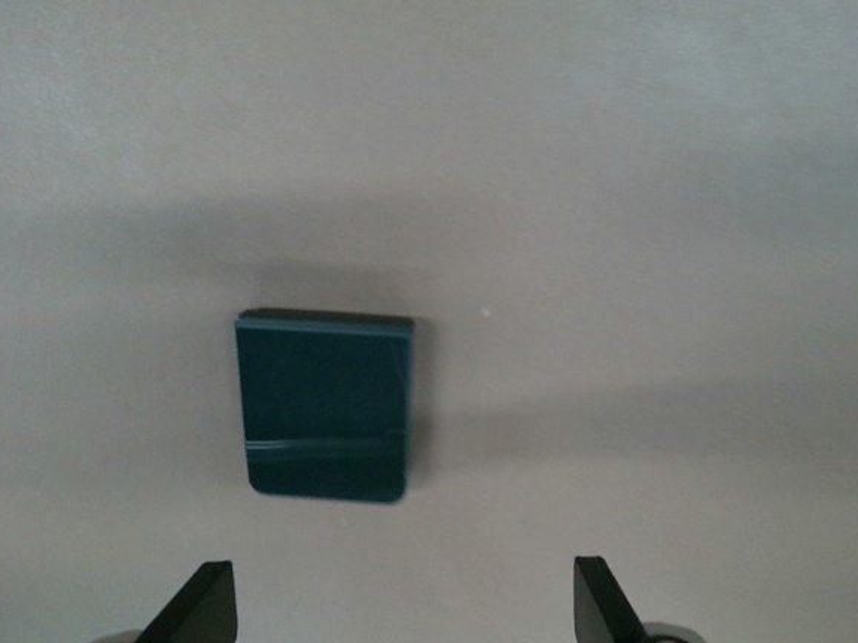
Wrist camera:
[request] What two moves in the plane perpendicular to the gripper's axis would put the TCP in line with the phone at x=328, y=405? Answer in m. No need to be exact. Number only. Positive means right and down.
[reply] -0.04, -0.03
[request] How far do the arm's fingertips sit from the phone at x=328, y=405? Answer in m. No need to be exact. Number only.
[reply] 0.09
